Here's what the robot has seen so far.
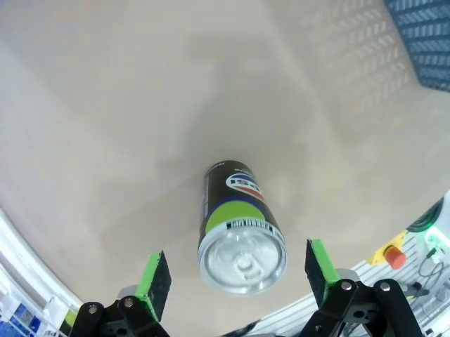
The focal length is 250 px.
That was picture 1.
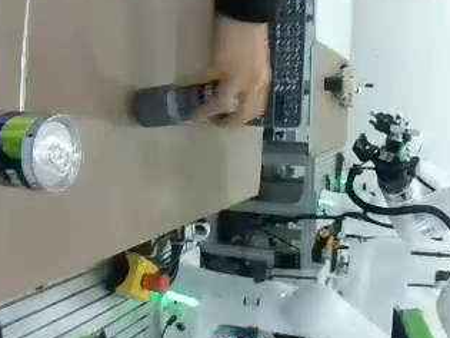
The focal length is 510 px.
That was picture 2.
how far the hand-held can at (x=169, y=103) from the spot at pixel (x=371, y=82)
422.9 cm.
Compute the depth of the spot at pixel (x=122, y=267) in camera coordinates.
97.7 cm.
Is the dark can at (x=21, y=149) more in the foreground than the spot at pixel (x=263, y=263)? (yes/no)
Yes.
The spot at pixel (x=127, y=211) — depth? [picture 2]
72.7 cm.
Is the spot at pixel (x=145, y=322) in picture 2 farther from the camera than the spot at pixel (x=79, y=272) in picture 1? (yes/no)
Yes.
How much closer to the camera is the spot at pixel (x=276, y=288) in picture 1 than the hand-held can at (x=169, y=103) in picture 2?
37.8 cm.
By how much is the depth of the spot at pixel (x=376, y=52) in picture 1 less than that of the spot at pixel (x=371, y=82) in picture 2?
439.3 cm.
